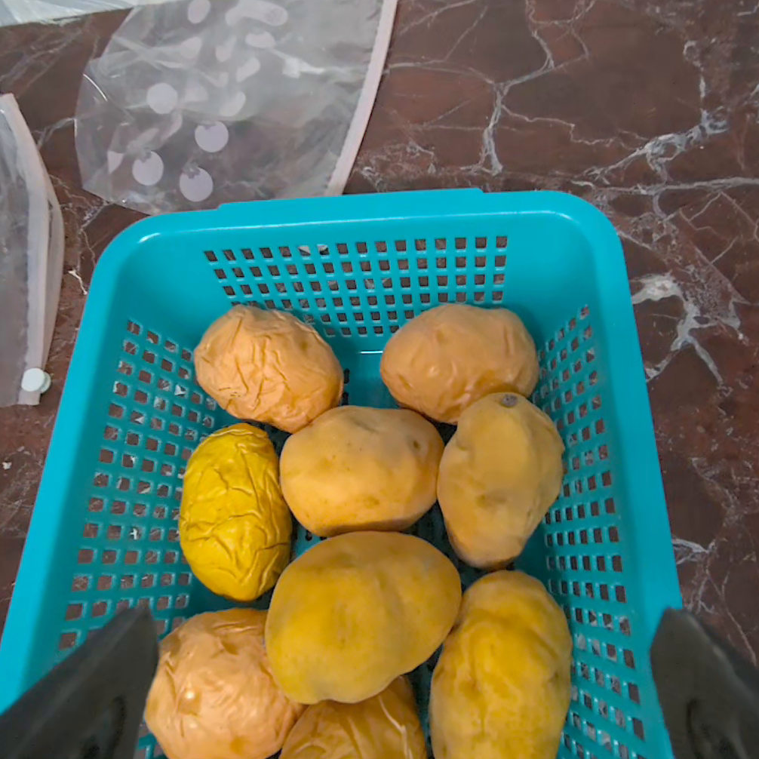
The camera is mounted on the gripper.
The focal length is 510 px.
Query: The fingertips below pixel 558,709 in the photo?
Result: no
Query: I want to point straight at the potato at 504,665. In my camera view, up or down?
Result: down
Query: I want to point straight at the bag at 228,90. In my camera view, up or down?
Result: up
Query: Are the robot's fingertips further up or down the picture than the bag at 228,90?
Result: down
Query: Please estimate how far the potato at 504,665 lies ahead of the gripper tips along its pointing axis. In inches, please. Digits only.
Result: 2.9
